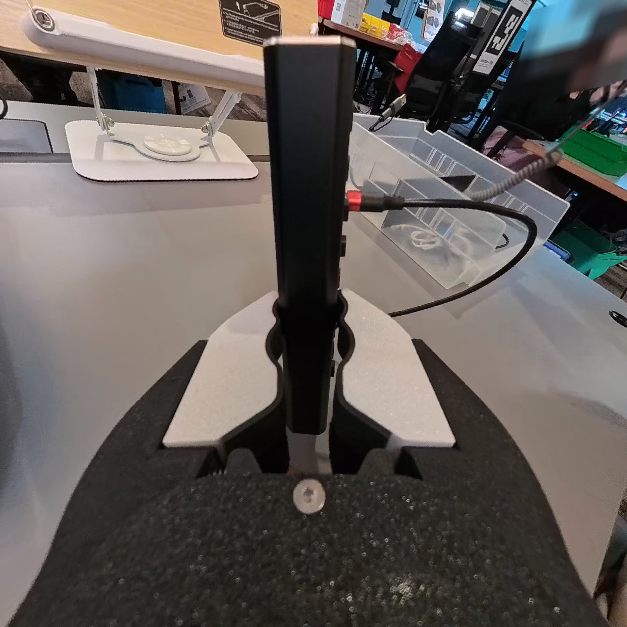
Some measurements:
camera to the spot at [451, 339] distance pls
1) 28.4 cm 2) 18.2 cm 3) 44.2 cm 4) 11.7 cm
1) 28.4 cm
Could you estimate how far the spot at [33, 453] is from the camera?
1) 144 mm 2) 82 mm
1) 144 mm
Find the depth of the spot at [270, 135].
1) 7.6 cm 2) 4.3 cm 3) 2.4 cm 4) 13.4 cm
1) 7.6 cm
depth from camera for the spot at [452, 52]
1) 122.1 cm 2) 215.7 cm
2) 215.7 cm
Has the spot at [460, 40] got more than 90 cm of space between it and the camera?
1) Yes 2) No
1) Yes
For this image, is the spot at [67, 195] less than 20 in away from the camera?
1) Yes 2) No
1) Yes
